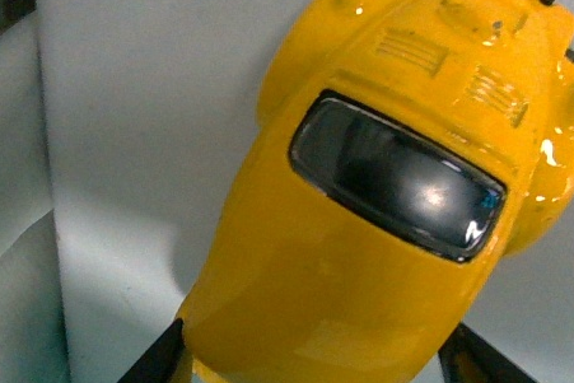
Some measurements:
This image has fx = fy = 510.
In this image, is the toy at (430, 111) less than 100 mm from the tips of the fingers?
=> yes
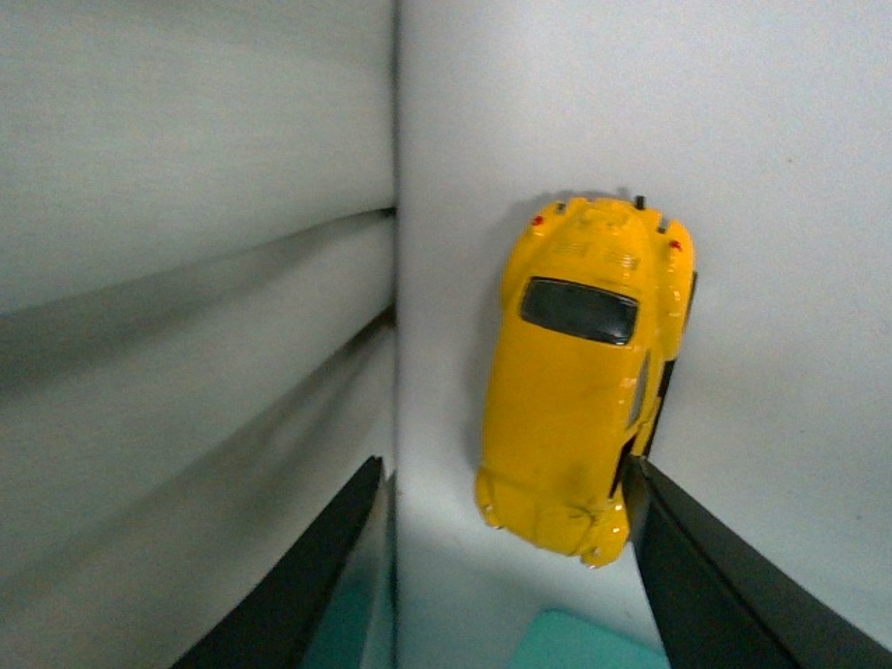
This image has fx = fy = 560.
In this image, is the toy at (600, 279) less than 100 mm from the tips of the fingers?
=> yes
